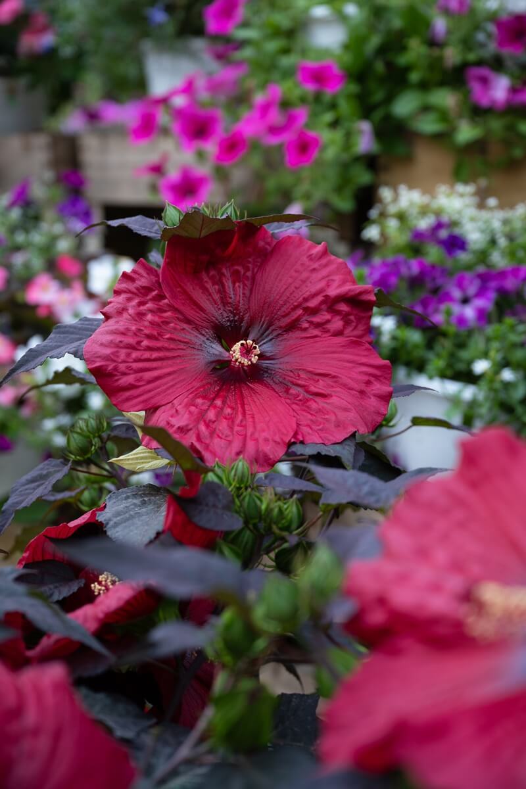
**Does the red hibiscus flower seen at x=243, y=346 lie farther from the camera than the white planter seen at x=428, y=437?**
No.

**Tell me how far into the scene the hibiscus petal seen at x=231, y=421 sits, measured from the camera. Use cm.**
80.1

**how far is the hibiscus petal seen at x=231, y=421 from the red hibiscus flower seen at x=243, y=346 in real life
Use cm.**
7.1

**How far back from the lens is the surface at x=459, y=70 (cm)?**
210.3

**Which lies at a shorter distance from the camera: the surface at x=433, y=558 or the surface at x=473, y=298?**
surface at x=433, y=558

**Estimate the distance from the camera to the dark purple leaf seen at x=212, y=508. Use cm.**
70.9

